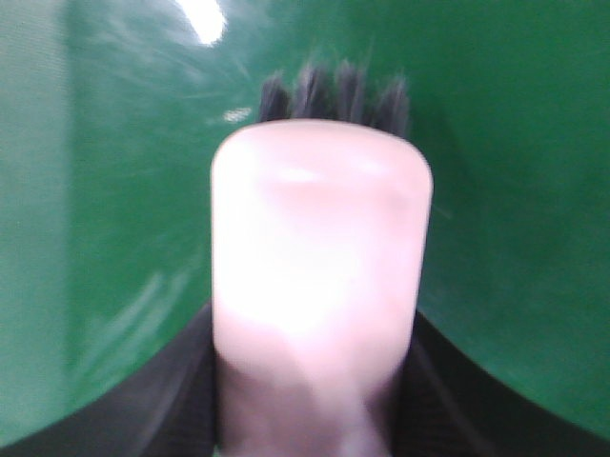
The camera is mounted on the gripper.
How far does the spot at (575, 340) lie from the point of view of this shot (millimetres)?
Around 188 mm.
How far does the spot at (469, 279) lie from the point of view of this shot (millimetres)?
Around 183 mm.
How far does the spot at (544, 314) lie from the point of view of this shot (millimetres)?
Around 185 mm.
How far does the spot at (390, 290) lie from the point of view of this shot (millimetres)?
Around 92 mm.
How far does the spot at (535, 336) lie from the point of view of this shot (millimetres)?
Around 189 mm.
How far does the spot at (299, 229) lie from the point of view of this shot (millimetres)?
Around 88 mm.
